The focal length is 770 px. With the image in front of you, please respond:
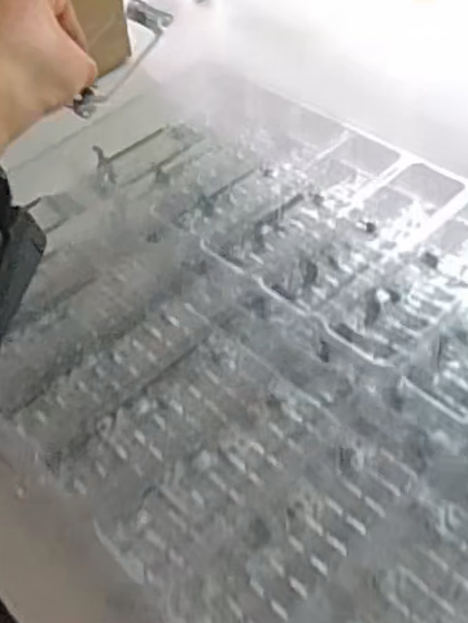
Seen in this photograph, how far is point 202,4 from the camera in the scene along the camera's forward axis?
98.3 cm

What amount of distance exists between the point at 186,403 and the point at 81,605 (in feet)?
0.508

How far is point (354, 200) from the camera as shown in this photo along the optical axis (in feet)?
1.852

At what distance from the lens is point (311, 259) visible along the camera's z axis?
532 millimetres

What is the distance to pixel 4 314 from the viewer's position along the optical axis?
351 millimetres

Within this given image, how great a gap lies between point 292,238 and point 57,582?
10.79 inches

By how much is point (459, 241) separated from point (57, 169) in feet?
0.973

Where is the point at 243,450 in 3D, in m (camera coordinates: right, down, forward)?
(0.005, 0.076, 0.435)

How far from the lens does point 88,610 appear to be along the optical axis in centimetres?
50.0

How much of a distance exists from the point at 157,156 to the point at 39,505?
274 millimetres

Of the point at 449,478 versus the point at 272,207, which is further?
the point at 272,207

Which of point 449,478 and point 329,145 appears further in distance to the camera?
point 329,145

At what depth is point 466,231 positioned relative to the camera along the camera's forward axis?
535 mm

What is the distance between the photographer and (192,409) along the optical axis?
0.451 metres

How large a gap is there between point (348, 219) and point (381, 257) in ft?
0.144

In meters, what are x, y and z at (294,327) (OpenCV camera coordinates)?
(0.037, 0.009, 0.475)

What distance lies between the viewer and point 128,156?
59.4 centimetres

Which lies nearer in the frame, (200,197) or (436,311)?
(436,311)

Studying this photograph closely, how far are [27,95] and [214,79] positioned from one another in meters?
0.336

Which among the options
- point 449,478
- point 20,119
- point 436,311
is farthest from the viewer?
point 436,311

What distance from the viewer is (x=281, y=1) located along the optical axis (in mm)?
961

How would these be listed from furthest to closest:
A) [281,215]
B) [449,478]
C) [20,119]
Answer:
[281,215] → [449,478] → [20,119]

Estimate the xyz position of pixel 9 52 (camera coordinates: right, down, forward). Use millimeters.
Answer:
(-102, -117, 332)
